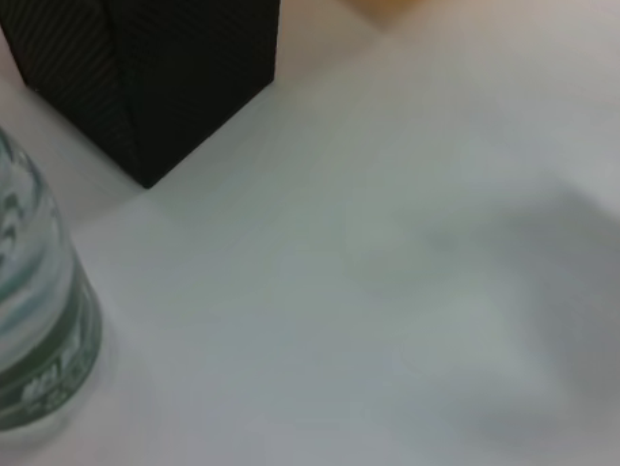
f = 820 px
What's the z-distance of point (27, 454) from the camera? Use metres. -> 0.270 m.
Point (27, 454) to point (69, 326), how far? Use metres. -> 0.072 m.
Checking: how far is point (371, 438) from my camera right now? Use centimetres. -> 28.0 cm.
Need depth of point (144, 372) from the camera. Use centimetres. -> 28.4 cm.
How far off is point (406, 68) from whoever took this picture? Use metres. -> 0.348 m.
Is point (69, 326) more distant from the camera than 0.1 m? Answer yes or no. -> Yes.
